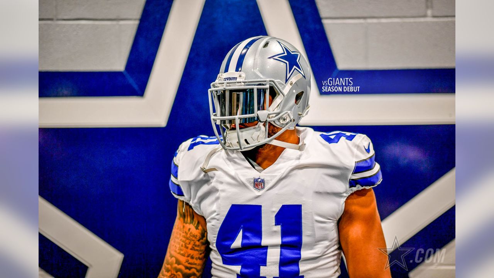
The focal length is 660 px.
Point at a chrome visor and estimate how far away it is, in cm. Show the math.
Position in the image: (238, 104)
Edge pixels: (213, 109), (268, 99)
Span in pixels = √((268 − 213)² + (109 − 99)²) = 56 px
True span ≈ 14.5 cm
Distance from the camera = focal length × true span ÷ span in pixels = 660 × 14.5 ÷ 56 = 170.9 cm
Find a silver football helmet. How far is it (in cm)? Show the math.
Position in the image: (255, 90)
Edge pixels: (227, 149), (287, 42)
Span in pixels = √((287 − 227)² + (149 − 42)²) = 123 px
True span ≈ 32.1 cm
Distance from the camera = focal length × true span ÷ span in pixels = 660 × 32.1 ÷ 123 = 172.2 cm
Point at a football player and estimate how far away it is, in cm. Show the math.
Position in the image: (272, 180)
Edge pixels: (234, 46), (300, 275)
Span in pixels = √((300 − 234)² + (275 − 46)²) = 238 px
True span ≈ 62.9 cm
Distance from the camera = focal length × true span ÷ span in pixels = 660 × 62.9 ÷ 238 = 174.4 cm
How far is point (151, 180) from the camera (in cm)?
223.1
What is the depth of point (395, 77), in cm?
217.4
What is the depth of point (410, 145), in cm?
219.1
